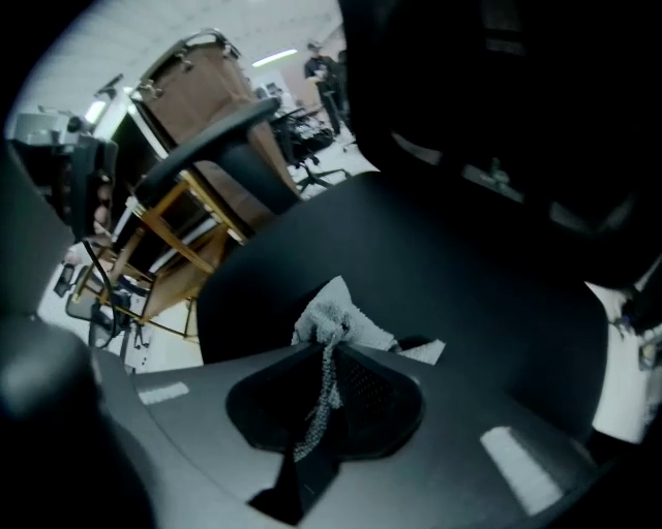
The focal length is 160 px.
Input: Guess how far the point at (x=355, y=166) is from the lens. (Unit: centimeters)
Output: 155.4 cm
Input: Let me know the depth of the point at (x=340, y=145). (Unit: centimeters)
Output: 205.4 cm
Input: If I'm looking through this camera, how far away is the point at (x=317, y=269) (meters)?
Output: 0.197 m
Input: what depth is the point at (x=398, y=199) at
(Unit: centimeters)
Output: 23.5 cm
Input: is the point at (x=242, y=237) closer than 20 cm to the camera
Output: no
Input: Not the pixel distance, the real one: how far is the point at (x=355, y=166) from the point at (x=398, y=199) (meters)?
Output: 1.657 m
